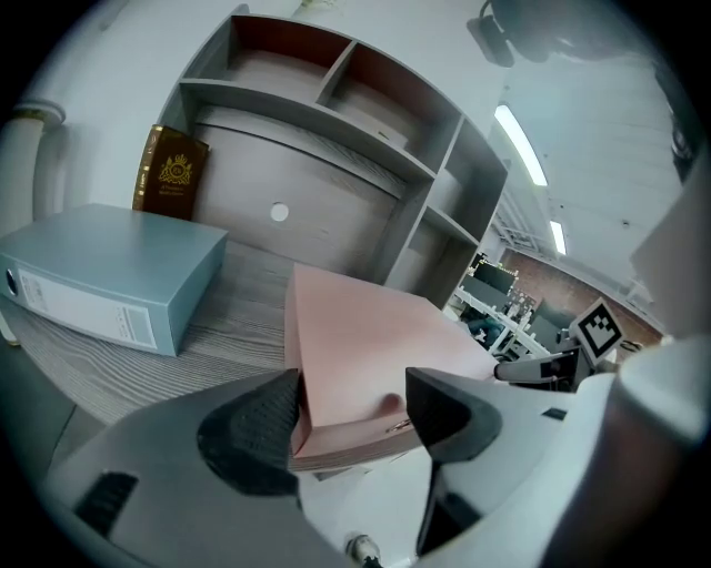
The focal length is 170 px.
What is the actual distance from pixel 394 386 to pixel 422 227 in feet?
1.733

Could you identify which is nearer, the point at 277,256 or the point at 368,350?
the point at 368,350

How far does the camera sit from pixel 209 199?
323 mm

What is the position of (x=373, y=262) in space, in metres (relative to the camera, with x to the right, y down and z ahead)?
(0.062, -0.074, 0.491)

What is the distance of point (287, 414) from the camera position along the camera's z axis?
0.069 m

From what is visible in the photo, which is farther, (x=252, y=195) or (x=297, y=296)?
(x=252, y=195)

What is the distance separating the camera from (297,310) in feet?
0.478

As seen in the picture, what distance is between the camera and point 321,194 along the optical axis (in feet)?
1.321

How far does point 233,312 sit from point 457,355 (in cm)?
25.4

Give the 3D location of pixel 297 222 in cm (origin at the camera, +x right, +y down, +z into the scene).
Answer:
(-15.0, -17.4, 42.0)

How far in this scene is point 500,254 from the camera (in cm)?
387.7

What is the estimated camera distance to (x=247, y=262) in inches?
12.46

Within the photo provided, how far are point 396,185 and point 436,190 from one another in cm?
15.5

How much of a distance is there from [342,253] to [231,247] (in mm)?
298

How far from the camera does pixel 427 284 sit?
0.596m

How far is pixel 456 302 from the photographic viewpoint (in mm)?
2462

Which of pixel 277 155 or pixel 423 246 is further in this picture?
pixel 423 246
